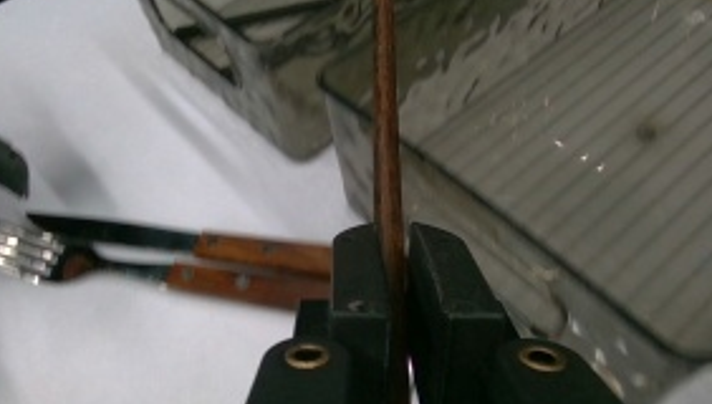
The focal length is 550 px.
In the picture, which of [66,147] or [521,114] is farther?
[66,147]

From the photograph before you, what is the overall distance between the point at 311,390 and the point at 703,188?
24.4 cm

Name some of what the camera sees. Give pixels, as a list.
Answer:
- single brown chopstick [385,87]

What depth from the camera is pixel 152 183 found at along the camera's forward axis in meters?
0.29

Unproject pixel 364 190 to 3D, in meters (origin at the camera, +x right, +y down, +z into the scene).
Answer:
(0.003, -0.005, 0.231)

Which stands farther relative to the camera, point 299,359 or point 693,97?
point 693,97

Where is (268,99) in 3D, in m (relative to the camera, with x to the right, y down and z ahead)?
(-0.040, -0.046, 0.251)

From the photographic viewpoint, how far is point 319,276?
0.23 meters

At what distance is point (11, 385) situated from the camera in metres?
0.23

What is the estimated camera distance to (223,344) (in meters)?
0.23

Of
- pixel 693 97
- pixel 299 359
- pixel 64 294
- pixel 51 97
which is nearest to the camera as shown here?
pixel 299 359

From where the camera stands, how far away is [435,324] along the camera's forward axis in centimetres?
7.6

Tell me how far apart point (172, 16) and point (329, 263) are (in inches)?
6.53

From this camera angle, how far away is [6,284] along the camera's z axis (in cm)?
26.0

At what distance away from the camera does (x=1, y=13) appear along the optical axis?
15.98 inches

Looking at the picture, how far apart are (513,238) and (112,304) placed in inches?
7.20

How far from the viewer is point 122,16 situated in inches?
15.08

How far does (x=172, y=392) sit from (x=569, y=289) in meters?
0.16
